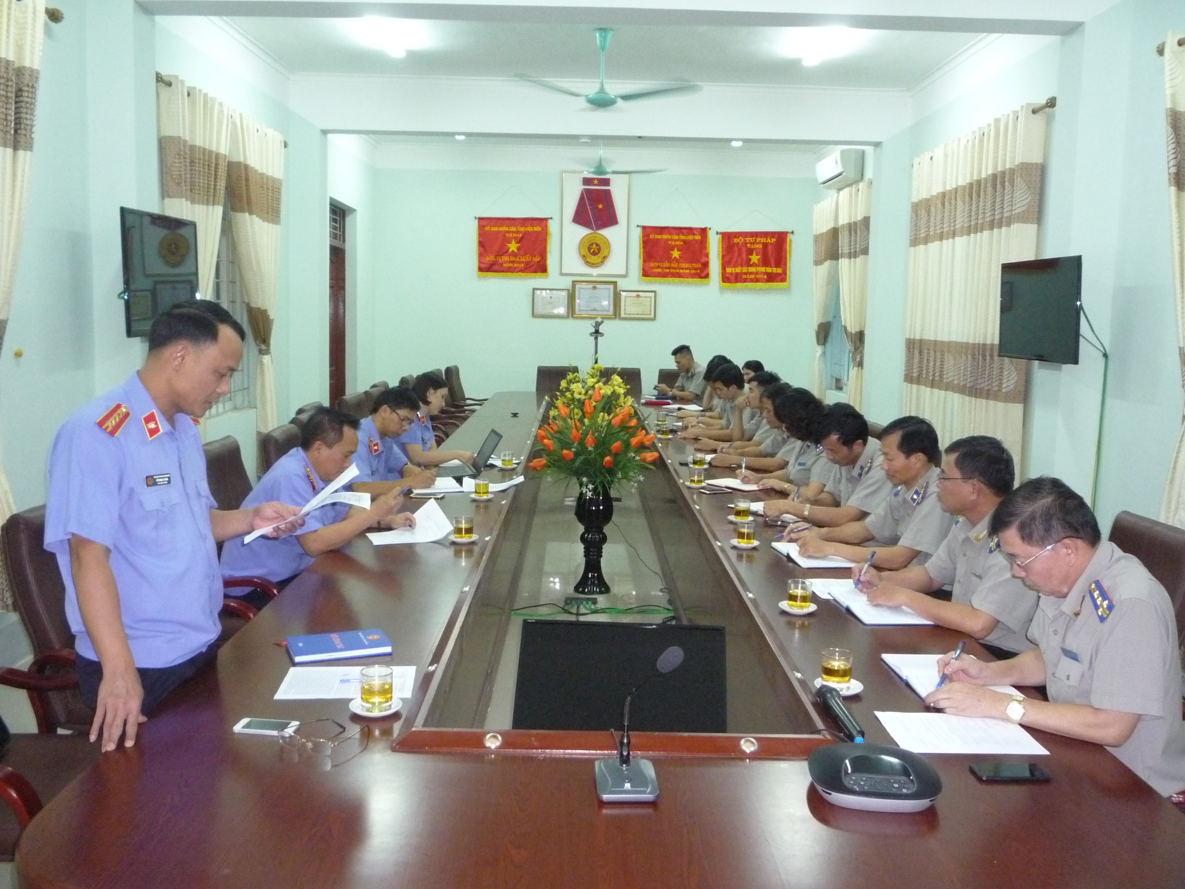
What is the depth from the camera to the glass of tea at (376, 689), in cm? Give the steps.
Opposite edges: (376, 665), (376, 712)
True size across the view ≈ 10.2 cm
Size in the image = 712 − 665 = 47 px
Focal length ≈ 1060 px
Distance = focal length × true size / size in the image = 1060 × 10.2 / 47 = 230.0 cm
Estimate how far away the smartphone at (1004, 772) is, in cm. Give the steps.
Opposite edges: (970, 772), (1046, 772)
True size across the view ≈ 14.4 cm
Size in the image = 1046 − 970 = 76 px
Distance = focal length × true size / size in the image = 1060 × 14.4 / 76 = 200.8 cm
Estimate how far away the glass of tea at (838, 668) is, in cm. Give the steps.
Opposite edges: (836, 647), (836, 683)
True size across the view ≈ 8.4 cm
Size in the image = 683 − 647 = 36 px
Distance = focal length × true size / size in the image = 1060 × 8.4 / 36 = 247.3 cm
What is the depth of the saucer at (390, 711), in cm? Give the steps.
Opposite edges: (348, 706), (402, 706)
True size across the view ≈ 11.4 cm
Size in the image = 402 − 348 = 54 px
Distance = focal length × true size / size in the image = 1060 × 11.4 / 54 = 223.8 cm
